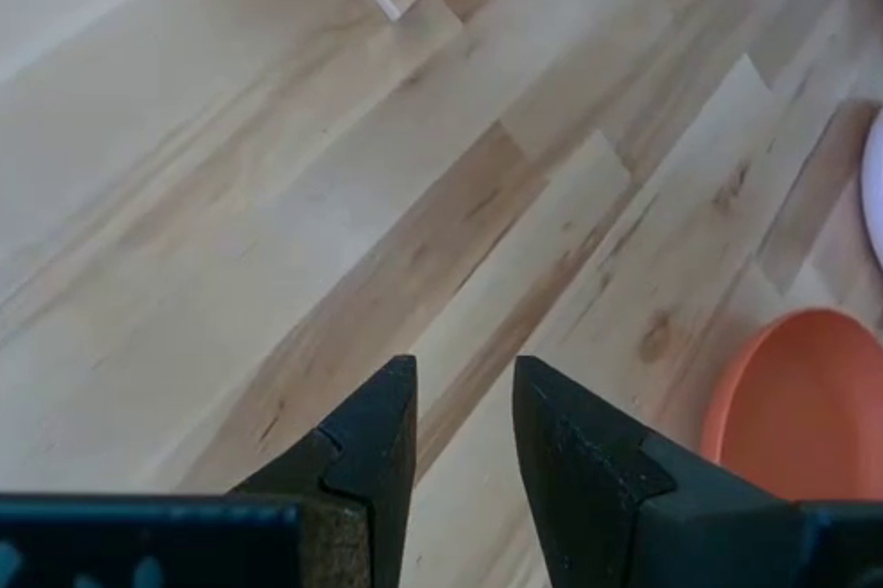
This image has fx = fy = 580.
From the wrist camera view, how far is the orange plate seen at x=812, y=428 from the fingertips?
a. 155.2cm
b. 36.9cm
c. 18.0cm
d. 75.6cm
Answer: b. 36.9cm
